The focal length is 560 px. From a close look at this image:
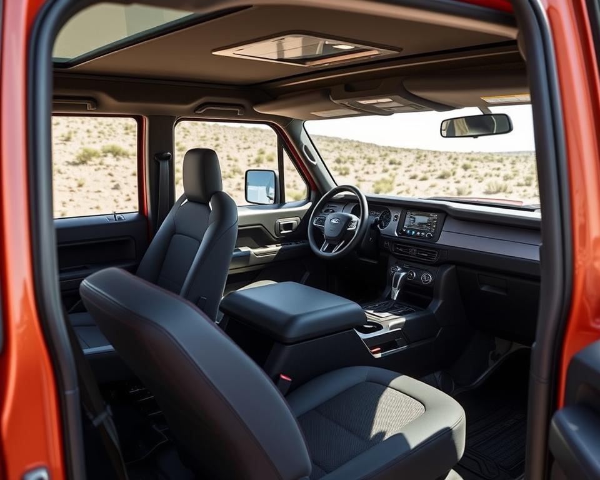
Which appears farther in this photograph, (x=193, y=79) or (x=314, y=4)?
(x=193, y=79)

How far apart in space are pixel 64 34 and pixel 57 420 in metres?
2.20

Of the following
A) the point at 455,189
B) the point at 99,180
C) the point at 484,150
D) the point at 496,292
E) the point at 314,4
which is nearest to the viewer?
the point at 314,4

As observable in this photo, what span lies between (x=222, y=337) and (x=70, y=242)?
2771mm

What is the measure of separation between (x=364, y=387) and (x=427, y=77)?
201 centimetres

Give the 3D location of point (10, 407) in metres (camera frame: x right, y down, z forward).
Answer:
(-0.42, 0.25, 0.82)

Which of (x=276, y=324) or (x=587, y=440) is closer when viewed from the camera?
(x=587, y=440)

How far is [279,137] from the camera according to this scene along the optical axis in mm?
4695

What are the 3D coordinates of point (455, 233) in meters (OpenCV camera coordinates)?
(1.01, -0.04, 3.61)

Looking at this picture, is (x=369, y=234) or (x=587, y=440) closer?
(x=587, y=440)

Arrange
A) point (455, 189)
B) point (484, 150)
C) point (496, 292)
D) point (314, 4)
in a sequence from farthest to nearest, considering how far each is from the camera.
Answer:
point (484, 150) > point (455, 189) > point (496, 292) > point (314, 4)

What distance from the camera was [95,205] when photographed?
15.3m

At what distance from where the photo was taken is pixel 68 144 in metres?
19.1

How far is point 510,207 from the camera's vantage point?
348cm

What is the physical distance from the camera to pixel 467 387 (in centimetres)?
356

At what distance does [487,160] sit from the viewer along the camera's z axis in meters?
26.5

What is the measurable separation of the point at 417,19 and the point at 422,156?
27.5m

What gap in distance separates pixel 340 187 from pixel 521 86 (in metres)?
1.58

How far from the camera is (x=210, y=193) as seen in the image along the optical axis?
11.1 feet

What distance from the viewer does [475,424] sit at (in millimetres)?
3152

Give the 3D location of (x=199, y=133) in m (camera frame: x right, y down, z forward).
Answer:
(-4.35, -4.62, 24.14)

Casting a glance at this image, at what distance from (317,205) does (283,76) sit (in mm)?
1001

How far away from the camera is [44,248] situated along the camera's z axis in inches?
33.7
